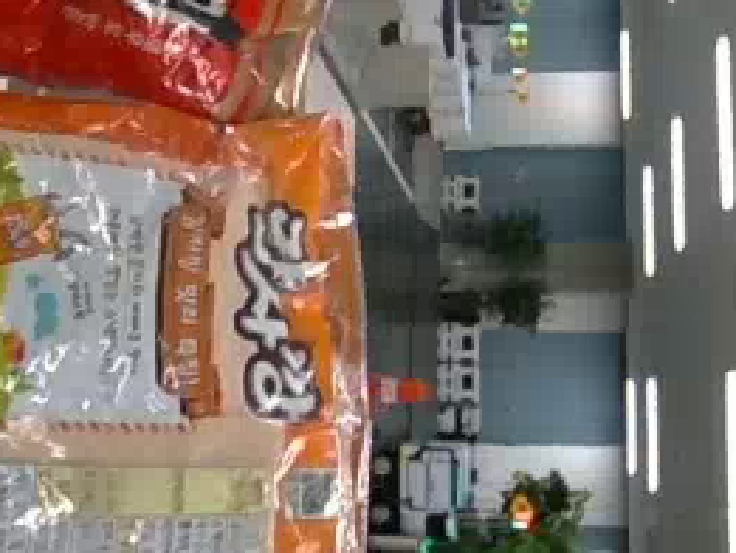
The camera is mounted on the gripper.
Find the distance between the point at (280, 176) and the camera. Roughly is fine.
0.31 m
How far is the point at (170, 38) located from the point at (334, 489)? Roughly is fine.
0.14 m
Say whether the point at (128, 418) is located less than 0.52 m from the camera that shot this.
Yep
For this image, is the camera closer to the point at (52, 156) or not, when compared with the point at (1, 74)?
Yep
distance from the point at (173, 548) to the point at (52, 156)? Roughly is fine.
0.10 m
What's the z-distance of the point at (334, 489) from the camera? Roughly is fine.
0.30 m
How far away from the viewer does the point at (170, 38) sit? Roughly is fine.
0.32 m
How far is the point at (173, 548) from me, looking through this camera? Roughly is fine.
0.27 m
